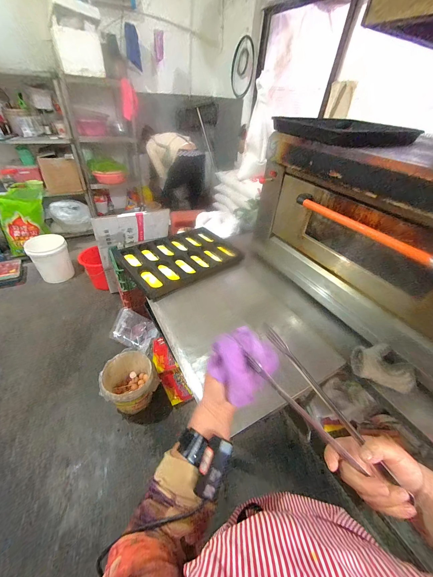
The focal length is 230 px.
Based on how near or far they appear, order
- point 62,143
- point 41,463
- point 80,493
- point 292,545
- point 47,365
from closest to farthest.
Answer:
point 292,545
point 80,493
point 41,463
point 47,365
point 62,143

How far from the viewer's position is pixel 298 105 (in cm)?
194.0

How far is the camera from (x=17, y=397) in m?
1.331

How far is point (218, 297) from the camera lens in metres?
1.083

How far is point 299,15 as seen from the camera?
1.810 m

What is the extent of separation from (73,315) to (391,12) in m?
2.269

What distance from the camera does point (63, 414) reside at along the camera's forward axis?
130.2 centimetres

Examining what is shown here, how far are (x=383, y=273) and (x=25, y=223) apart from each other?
9.148ft

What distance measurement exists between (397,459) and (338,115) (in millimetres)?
2237

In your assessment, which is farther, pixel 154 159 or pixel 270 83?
pixel 154 159

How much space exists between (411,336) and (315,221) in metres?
0.583

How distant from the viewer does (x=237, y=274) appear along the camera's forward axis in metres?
1.239

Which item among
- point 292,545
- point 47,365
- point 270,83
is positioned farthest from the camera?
point 270,83

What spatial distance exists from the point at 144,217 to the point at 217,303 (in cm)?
98.1

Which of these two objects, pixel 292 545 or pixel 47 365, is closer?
pixel 292 545

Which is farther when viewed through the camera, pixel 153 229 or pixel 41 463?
pixel 153 229

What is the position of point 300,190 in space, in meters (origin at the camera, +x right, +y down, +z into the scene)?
(0.380, -0.445, 1.023)

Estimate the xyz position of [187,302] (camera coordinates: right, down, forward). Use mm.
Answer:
(-134, 64, 1033)

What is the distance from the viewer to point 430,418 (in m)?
0.805

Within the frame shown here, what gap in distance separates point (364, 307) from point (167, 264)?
36.56 inches

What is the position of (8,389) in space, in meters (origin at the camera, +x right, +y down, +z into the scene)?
(-1.278, 0.618, 1.381)

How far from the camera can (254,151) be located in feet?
6.989

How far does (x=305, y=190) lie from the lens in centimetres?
100.1
